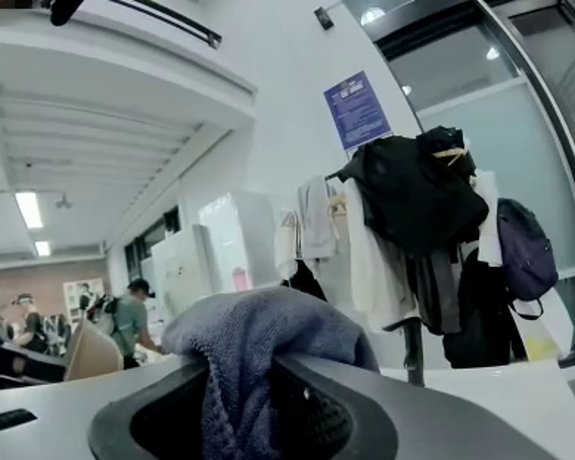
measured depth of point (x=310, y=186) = 1.2 m
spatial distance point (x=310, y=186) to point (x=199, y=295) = 1.1 m
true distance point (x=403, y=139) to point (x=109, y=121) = 2.2 m
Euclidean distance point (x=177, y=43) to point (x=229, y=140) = 0.9 m
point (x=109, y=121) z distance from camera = 1.5 m
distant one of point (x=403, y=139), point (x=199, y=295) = point (x=199, y=295)
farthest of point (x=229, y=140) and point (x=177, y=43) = point (x=229, y=140)
